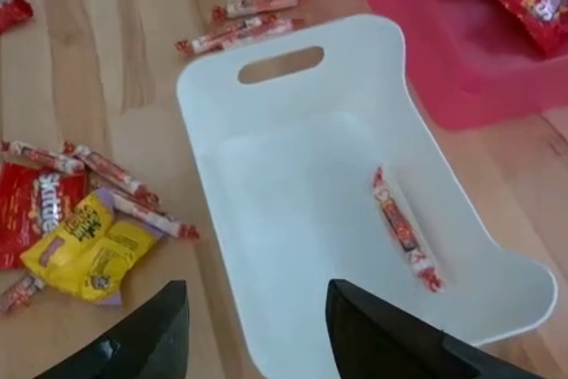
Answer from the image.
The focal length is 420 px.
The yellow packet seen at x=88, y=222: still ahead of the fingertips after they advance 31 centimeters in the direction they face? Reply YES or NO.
NO
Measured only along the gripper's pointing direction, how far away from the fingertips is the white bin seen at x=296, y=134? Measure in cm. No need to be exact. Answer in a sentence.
The fingertips would come level with the white bin seen at x=296, y=134 after a forward move of 22 centimeters.
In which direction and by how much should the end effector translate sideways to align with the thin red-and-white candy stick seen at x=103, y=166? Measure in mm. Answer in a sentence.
With respect to the gripper tips, the lateral displacement of the thin red-and-white candy stick seen at x=103, y=166 is 103 millimeters left.
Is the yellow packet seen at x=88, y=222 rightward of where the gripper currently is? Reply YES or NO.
NO
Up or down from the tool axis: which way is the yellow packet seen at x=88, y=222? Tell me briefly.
It's down in the gripper's frame.
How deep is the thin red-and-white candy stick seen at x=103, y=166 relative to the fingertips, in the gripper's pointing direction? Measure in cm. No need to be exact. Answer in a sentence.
Measured along the approach axis, the fingertips are short of the thin red-and-white candy stick seen at x=103, y=166 by 21 centimeters.
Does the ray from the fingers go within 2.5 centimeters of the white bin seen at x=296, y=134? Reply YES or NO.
NO
